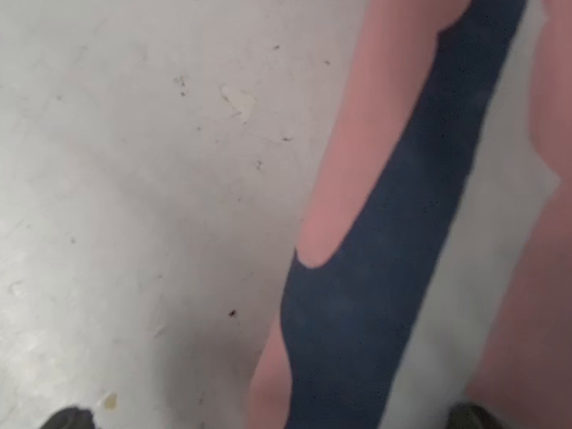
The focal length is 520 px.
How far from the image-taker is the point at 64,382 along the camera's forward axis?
12.2cm

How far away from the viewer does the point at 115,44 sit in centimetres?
11.2

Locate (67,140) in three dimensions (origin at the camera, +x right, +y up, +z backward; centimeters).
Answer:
(-4.8, 1.6, -11.4)

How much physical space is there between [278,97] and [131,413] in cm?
7.4

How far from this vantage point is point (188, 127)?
114mm

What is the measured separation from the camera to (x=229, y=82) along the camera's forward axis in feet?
0.370

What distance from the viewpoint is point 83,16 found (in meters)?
0.111

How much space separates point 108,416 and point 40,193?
48 mm

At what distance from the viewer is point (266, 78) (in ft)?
0.368

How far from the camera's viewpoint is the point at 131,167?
0.379 feet

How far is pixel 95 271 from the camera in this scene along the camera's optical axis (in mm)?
119

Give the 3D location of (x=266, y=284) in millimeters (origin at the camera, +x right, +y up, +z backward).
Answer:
(-4, -14, -118)

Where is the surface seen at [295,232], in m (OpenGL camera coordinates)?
(0.002, -0.003, -0.116)

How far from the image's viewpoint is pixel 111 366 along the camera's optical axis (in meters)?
0.122
